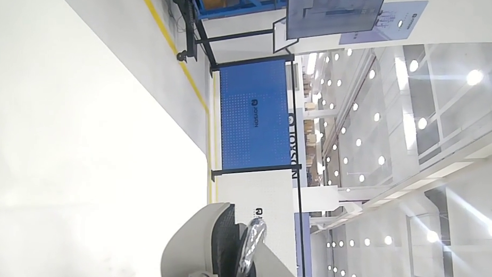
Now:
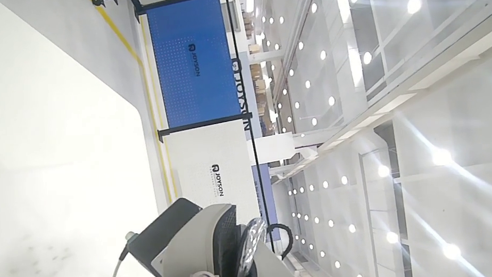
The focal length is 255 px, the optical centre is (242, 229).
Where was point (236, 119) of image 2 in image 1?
[286, 168]
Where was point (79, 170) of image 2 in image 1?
[156, 204]
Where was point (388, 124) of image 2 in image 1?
[441, 189]
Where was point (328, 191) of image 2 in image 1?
[369, 249]
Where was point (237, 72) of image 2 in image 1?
[292, 125]
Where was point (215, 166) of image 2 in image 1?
[259, 209]
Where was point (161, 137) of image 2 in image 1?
[214, 177]
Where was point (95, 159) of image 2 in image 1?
[169, 196]
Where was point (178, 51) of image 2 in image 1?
[241, 104]
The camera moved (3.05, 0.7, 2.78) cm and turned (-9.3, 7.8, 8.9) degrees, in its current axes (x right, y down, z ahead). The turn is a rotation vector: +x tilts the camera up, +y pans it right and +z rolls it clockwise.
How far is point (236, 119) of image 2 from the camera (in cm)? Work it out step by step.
Match in image 1: (286, 168)
Lens distortion: small
With the camera's turn undone = (286, 168) rotated by (9.3, -7.8, -8.9) degrees = (239, 119)
Parallax in x = 239 - 236 = 3 px, too small to triangulate
Depth ≈ 308.3 cm
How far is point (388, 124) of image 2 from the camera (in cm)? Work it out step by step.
Match in image 1: (441, 189)
Lens distortion: too large to triangulate
Depth ≈ 467.0 cm
